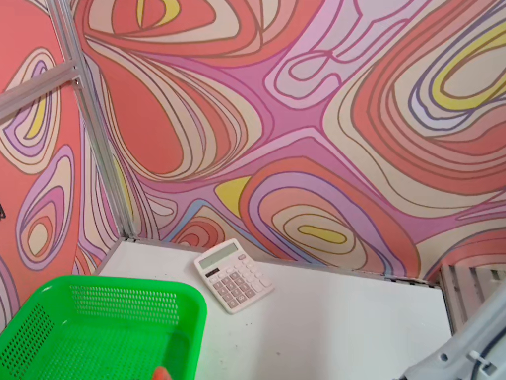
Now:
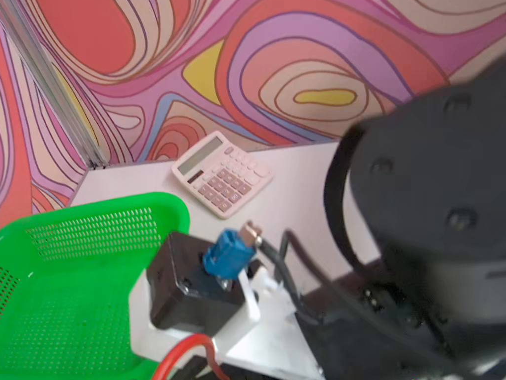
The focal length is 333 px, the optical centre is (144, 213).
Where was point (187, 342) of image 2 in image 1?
moved
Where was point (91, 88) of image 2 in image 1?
[139, 179]
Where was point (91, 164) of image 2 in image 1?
[124, 234]
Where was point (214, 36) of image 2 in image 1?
[244, 172]
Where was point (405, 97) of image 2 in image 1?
[383, 250]
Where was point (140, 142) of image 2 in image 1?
[168, 227]
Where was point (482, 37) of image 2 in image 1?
[440, 225]
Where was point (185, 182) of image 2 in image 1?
[203, 275]
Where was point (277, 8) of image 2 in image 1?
[294, 167]
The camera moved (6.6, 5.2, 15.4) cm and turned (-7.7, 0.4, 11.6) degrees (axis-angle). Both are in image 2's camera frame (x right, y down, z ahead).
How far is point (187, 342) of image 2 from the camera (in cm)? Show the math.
Same point in image 1: it moved, so can't triangulate
Depth ≈ 10.7 cm
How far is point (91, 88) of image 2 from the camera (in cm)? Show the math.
Same point in image 1: (139, 179)
Lens distortion: small, but non-square pixels can throw off triangulation
Depth ≈ 71.0 cm
